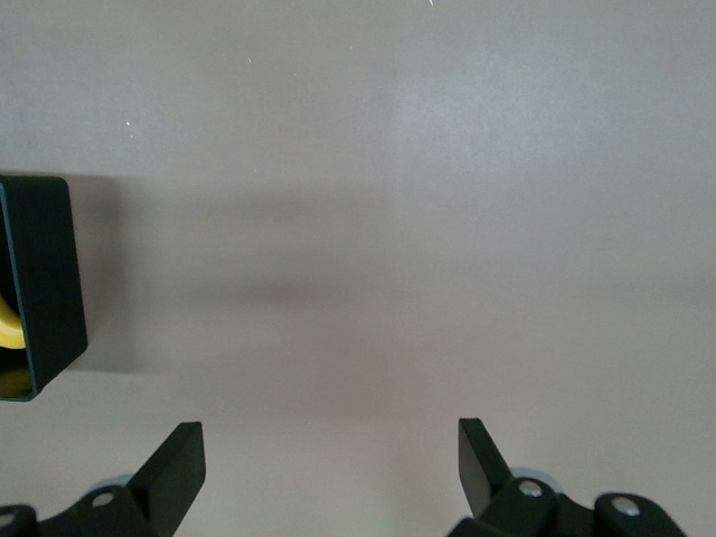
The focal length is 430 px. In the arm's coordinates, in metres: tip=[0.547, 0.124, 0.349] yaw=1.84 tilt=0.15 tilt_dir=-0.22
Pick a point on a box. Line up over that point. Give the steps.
Box: pixel (45, 279)
Going straight down, the gripper lands at: (369, 247)
Error right in the picture: about -0.347 m
Error up in the picture: about -0.019 m
Picture right, in the arm's axes = (cos(yaw), sin(yaw)) = (cos(1.84), sin(1.84)) = (-0.266, 0.964)
Picture up, in the arm's axes = (-sin(yaw), cos(yaw)) = (-0.964, -0.266)
Move = error right * picture right + error up * picture up = -0.347 * (-0.266, 0.964) + (-0.019) * (-0.964, -0.266) = (0.111, -0.329) m
New position = tip + move = (0.547, 0.124) + (0.111, -0.329) = (0.658, -0.205) m
Length of the move = sqrt(0.111^2 + (-0.329)^2) = 0.347 m
Already lined up (within 0.02 m)? 0.347 >= 0.02, so no
